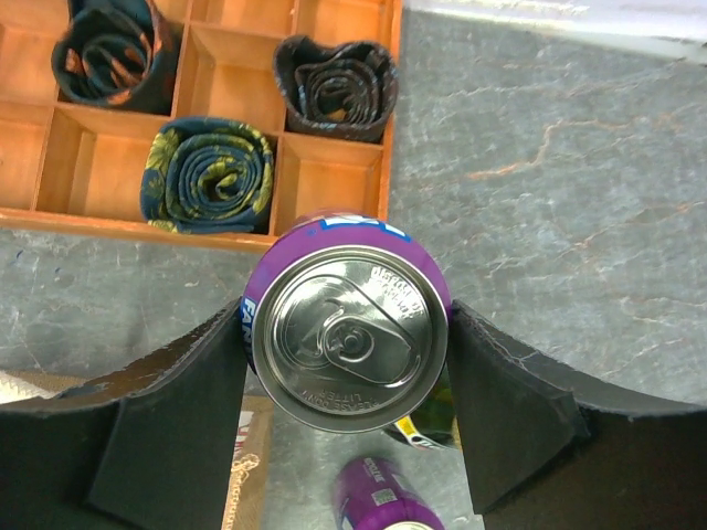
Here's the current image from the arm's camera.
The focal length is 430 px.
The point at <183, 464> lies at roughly 85 mm from the camera.
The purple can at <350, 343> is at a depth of 122 mm.
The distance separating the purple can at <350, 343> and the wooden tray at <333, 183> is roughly 280 mm.
